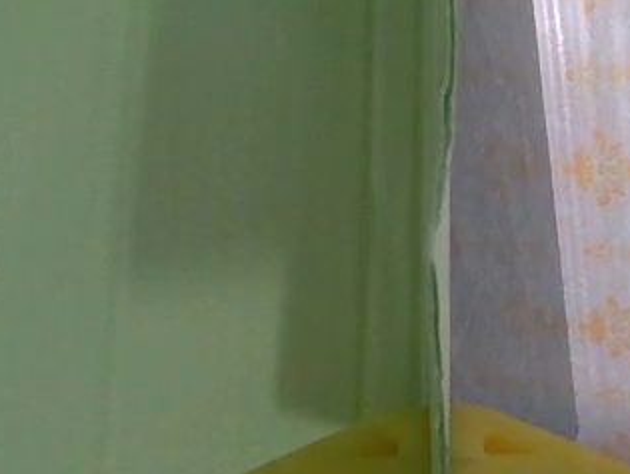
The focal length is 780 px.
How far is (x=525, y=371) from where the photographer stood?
1.645ft

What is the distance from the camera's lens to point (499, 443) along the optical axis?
0.082 metres

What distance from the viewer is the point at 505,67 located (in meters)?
0.435

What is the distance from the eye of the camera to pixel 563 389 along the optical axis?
0.602 meters

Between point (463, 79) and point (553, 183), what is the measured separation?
0.662ft

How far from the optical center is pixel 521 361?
49.0 centimetres

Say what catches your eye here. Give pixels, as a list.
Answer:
- paper box (97, 177)

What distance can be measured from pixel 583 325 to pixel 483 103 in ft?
0.914

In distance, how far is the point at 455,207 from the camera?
373 millimetres

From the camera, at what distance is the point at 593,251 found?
0.566 metres

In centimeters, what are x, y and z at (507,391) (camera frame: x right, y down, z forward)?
(11.5, 9.2, 46.6)

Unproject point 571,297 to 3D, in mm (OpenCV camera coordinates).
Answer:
(200, 48, 598)

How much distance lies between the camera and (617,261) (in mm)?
560

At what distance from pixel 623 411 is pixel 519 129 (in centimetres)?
30.5
